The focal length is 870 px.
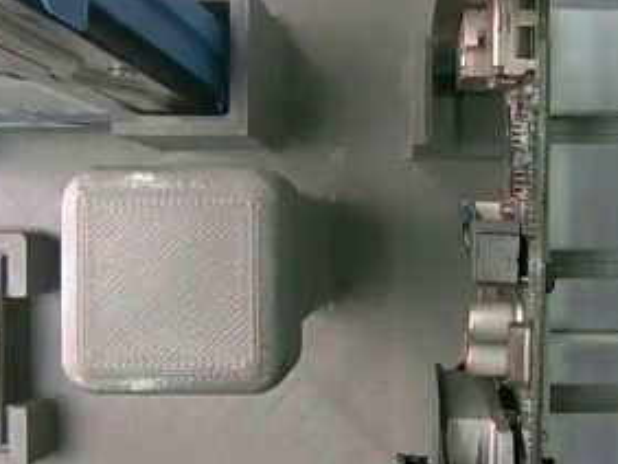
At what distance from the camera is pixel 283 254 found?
0.376 feet

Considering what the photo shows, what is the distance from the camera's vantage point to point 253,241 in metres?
0.110

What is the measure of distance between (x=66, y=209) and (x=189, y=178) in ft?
0.053

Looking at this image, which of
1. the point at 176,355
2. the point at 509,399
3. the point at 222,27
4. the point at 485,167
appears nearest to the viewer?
the point at 176,355

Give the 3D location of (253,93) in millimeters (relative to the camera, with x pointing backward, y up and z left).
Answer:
(-216, 34, 13)

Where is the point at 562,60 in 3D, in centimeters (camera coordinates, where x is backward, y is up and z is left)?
(-24.7, 5.1, -7.4)

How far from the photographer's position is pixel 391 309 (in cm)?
24.9

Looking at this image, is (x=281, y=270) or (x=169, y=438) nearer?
(x=281, y=270)

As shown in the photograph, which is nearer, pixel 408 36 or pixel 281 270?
pixel 281 270

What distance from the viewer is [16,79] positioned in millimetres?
178

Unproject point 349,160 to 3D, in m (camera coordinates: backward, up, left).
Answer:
(-0.250, 0.020, -0.012)

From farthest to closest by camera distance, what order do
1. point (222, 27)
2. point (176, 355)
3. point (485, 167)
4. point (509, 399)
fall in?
point (485, 167) → point (222, 27) → point (509, 399) → point (176, 355)

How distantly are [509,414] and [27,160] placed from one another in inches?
6.87

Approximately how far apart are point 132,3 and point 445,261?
125 mm

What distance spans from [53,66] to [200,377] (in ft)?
0.254

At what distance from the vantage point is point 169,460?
257 mm

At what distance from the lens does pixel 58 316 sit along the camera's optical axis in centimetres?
25.9

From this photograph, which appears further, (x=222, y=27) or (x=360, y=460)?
(x=360, y=460)

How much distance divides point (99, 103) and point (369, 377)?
10.6 centimetres

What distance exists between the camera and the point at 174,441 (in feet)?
0.843

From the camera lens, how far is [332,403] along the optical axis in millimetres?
252

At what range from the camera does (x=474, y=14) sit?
0.480ft

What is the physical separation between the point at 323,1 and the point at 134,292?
0.162 metres
